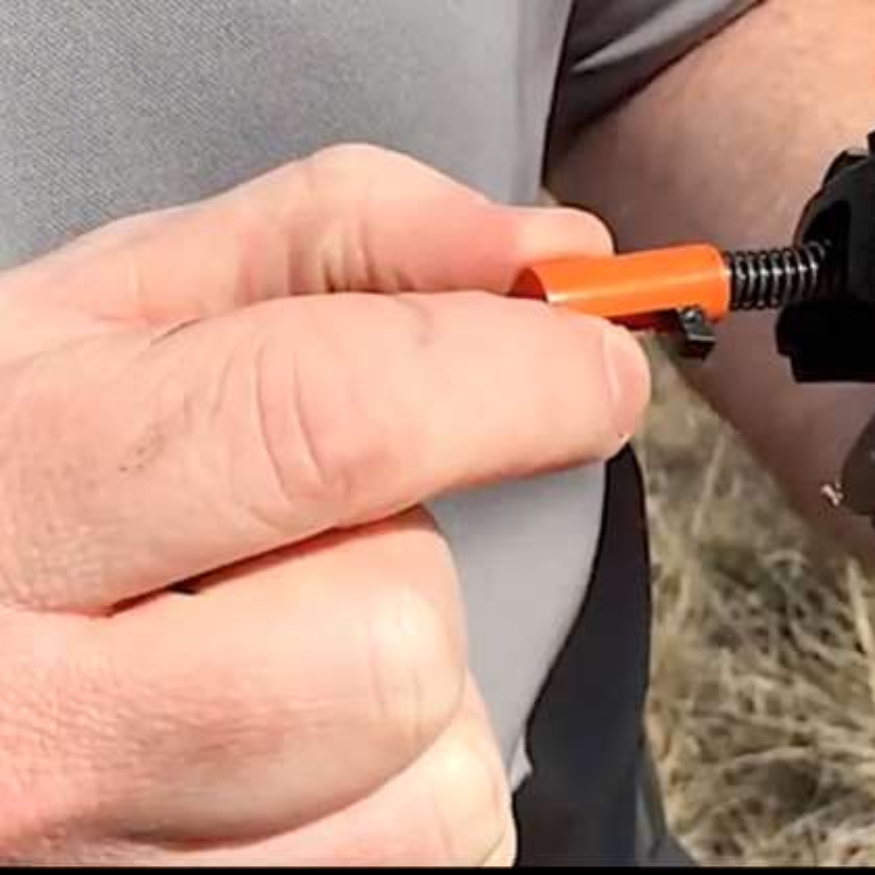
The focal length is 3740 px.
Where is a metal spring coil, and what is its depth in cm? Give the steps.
Position in the image: (777, 276)
Edge pixels: (731, 285), (830, 266)
Size in pixels = sqrt((830 - 731)**2 + (285 - 266)**2) = 101 px
True size ~ 1.2 cm
Distance = focal length * true size / size in pixels = 3740 * 1.2 / 101 = 44.4 cm
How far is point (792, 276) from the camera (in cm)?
45.0
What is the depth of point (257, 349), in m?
0.409
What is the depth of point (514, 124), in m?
0.592
